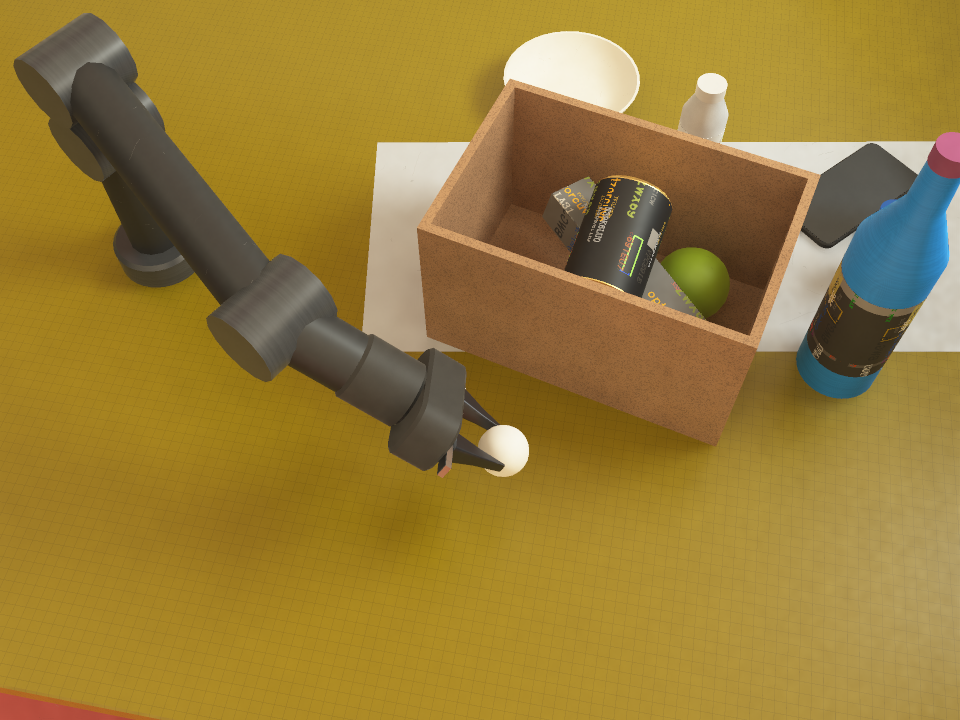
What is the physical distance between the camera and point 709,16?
1.257 metres

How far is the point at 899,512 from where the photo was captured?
90.3cm

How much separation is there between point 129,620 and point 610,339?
476 mm

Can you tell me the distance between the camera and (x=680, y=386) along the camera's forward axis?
0.884 metres

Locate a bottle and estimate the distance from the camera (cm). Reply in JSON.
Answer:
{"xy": [882, 281], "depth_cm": 81.6}

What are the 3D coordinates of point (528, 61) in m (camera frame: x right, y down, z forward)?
(0.057, -0.351, 1.185)

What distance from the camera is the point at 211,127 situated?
1161mm

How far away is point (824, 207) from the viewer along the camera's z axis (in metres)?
1.081

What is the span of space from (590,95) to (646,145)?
0.265 metres

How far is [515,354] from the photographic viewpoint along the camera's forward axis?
37.81 inches

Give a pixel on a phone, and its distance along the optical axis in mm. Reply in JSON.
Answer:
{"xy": [854, 193], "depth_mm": 1091}

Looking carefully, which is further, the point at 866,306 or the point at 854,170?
the point at 854,170

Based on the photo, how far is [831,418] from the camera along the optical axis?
954 mm

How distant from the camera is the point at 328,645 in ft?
2.767

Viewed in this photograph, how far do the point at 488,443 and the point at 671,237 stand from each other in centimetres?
34.1

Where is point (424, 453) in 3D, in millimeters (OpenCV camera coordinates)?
(-42, 72, 770)

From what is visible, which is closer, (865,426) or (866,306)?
(866,306)

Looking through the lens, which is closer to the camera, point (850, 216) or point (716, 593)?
point (716, 593)

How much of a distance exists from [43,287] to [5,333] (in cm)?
6.2
